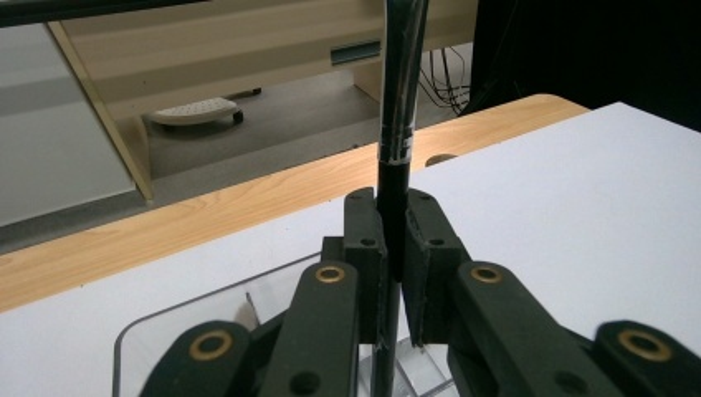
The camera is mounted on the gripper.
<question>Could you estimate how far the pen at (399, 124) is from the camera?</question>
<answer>About 8.2cm</answer>
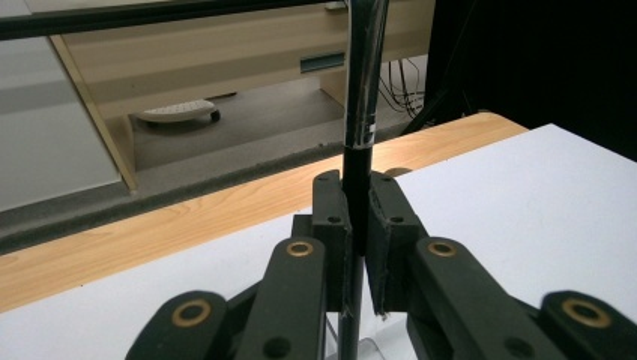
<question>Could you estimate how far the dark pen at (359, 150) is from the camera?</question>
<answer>About 8.7cm</answer>
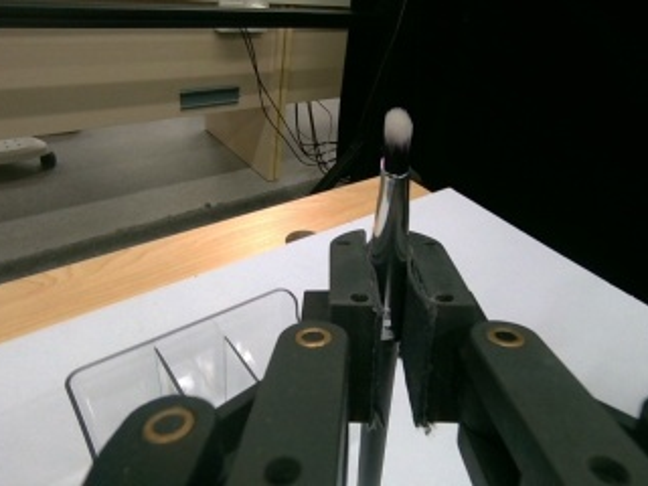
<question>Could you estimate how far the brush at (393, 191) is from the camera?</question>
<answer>About 8.5cm</answer>
